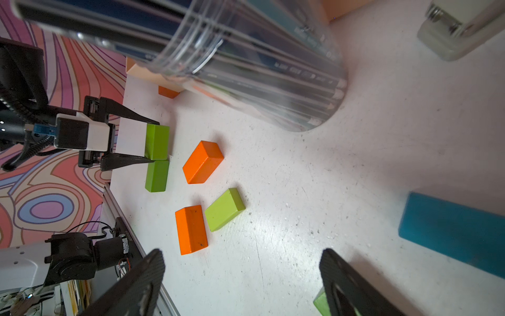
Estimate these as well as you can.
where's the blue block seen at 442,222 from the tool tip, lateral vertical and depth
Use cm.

right by 12.1 centimeters, up by 0.6 centimeters, forward by 1.9 centimeters

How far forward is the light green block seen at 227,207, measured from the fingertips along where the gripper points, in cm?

approximately 11.3 centimeters

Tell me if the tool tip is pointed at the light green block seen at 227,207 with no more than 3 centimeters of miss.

no

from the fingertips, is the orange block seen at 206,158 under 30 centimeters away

yes

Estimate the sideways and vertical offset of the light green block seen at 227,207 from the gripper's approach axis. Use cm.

left by 2.4 centimeters, down by 6.7 centimeters

